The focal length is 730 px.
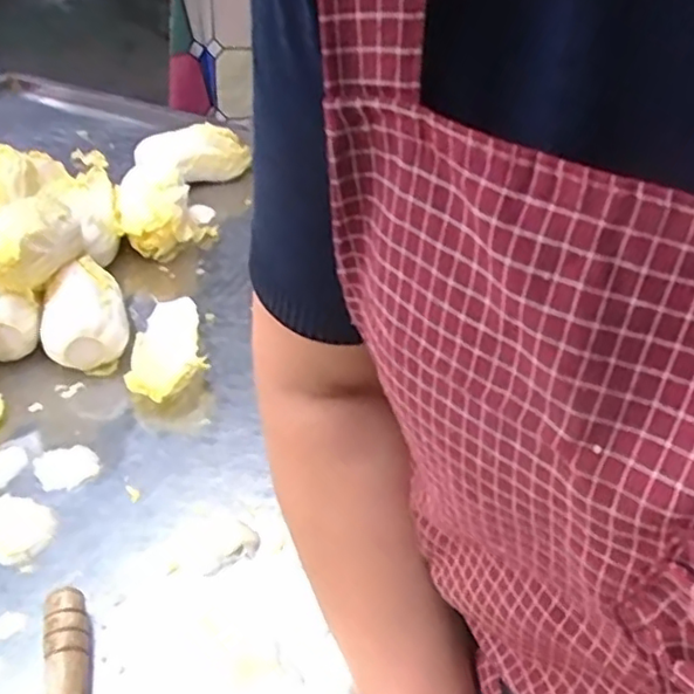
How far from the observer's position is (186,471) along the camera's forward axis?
22.85 inches

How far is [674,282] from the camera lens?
0.17m

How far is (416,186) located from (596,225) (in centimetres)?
5.2

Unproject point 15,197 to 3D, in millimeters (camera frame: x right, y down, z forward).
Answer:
(-319, -144, 701)

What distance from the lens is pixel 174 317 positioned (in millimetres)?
713

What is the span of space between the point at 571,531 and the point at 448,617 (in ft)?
0.53

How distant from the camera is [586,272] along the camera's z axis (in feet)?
0.56

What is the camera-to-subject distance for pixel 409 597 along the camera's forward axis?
346 mm

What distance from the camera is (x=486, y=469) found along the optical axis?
220 millimetres

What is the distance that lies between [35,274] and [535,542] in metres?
0.56

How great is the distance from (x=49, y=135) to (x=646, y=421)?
1.07 m

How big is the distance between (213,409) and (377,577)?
0.32 metres

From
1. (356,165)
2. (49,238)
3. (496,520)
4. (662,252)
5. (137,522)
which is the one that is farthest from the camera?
(49,238)

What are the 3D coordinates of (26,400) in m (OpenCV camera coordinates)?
(-0.281, 0.047, 0.633)

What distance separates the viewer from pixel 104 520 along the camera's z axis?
0.55 meters

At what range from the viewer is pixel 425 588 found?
0.35 m

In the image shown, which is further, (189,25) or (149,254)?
(189,25)

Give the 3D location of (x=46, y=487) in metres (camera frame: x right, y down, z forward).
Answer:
(-0.234, 0.109, 0.561)

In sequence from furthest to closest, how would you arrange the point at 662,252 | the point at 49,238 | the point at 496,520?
the point at 49,238
the point at 496,520
the point at 662,252

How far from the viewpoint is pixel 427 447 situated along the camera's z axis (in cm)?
24.3

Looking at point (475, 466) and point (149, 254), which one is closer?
point (475, 466)

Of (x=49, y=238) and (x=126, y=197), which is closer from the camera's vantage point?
(x=49, y=238)

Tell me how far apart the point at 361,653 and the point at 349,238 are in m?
0.21
